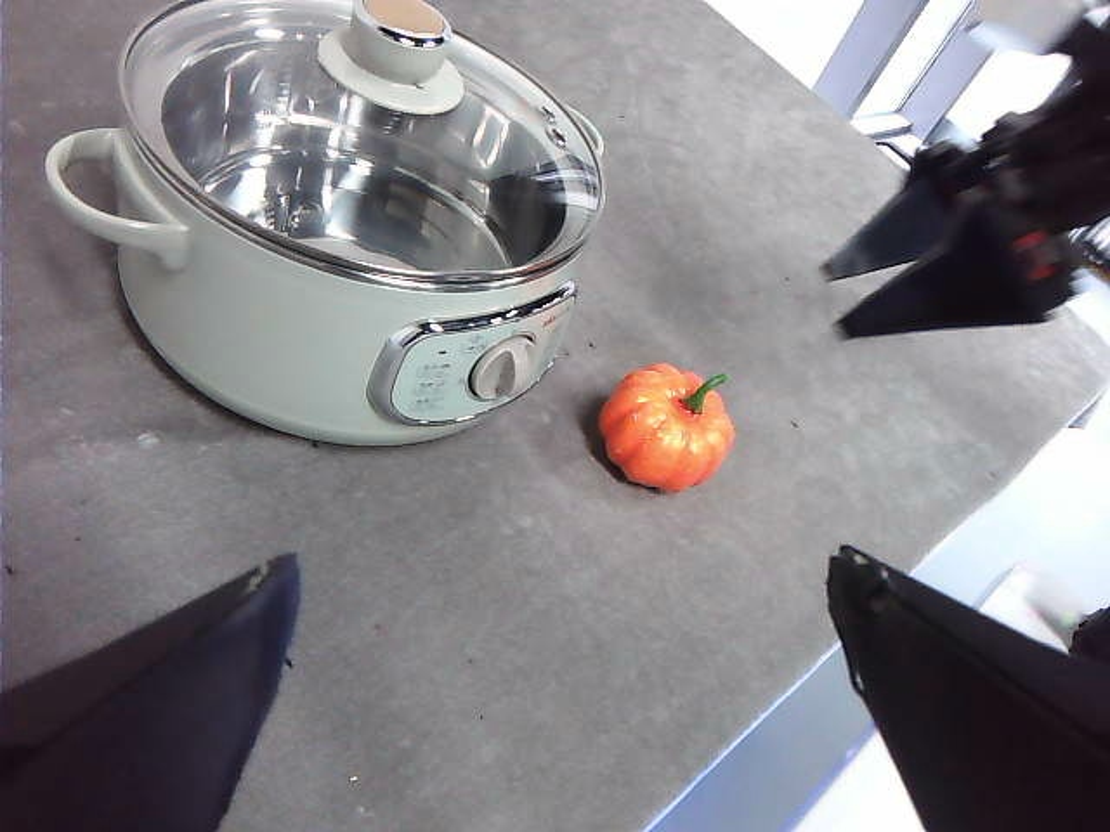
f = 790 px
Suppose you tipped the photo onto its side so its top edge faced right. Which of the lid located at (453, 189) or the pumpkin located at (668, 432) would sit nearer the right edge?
the lid
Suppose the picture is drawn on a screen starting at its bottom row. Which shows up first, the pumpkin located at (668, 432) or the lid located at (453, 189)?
the pumpkin
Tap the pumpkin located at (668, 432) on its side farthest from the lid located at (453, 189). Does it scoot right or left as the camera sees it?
left
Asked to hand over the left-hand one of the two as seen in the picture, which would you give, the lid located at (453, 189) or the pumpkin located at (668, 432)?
the lid
